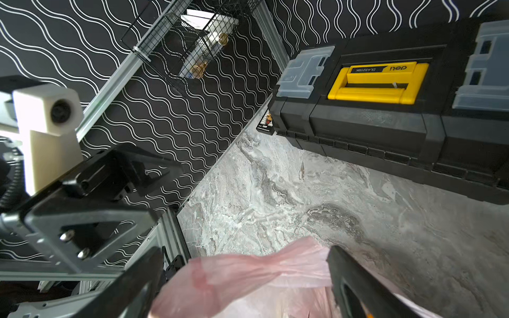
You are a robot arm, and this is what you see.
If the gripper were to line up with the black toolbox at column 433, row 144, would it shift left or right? right
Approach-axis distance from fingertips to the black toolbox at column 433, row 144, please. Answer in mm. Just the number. 155
